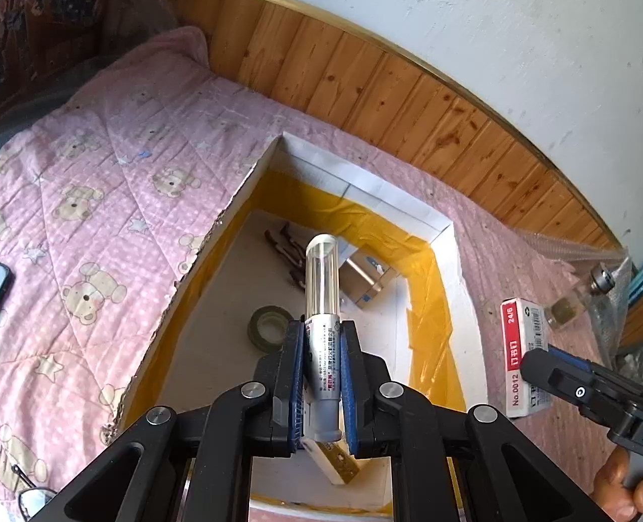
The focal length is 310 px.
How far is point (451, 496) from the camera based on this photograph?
44mm

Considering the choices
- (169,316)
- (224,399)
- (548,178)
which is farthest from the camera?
(548,178)

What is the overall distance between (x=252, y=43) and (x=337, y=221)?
48.6cm

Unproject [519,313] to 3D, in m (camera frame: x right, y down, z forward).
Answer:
(0.112, 0.031, 0.148)

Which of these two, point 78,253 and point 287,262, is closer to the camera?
point 78,253

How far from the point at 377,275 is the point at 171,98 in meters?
0.480

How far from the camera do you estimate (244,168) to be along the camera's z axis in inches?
16.99

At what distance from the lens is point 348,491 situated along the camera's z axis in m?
0.222

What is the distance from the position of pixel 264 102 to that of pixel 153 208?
1.300ft

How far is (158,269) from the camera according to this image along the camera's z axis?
280 mm

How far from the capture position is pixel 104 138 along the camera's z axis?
0.346 metres

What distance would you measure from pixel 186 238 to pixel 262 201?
101 mm

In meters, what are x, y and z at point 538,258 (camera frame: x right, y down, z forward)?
(0.634, -0.001, 0.745)

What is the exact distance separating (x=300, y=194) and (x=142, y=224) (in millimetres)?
185

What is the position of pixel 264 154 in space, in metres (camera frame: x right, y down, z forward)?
(-0.051, -0.096, 0.264)

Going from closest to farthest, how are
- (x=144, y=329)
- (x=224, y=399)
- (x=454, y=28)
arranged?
(x=224, y=399), (x=144, y=329), (x=454, y=28)

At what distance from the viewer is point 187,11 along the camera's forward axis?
479 millimetres

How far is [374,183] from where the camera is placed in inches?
12.55

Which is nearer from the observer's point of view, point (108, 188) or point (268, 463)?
point (268, 463)

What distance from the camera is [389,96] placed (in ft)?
1.927

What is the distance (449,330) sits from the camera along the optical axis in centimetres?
27.7

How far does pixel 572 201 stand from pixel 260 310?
877 millimetres

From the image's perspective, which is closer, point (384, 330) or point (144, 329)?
point (144, 329)
